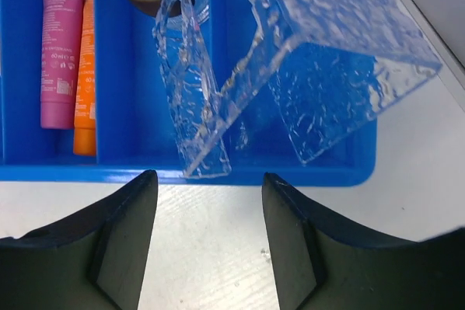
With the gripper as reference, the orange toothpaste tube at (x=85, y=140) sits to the left.
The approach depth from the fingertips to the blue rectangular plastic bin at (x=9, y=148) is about seven centimetres.
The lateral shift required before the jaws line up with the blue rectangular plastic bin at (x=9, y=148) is sixteen centimetres to the left.
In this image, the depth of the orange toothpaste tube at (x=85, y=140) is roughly twenty-five centimetres.
